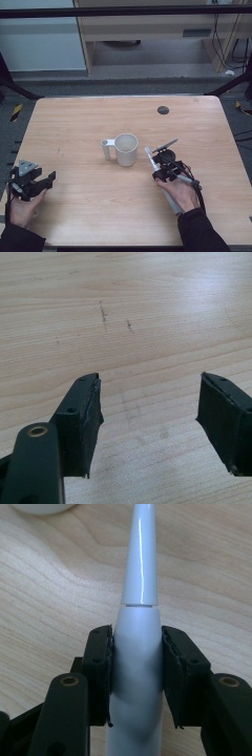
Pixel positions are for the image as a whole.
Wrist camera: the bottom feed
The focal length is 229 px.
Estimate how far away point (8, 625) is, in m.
0.14
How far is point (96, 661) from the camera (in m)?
0.08
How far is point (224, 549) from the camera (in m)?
0.14
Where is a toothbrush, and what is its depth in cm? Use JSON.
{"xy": [140, 571], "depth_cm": 8.7}
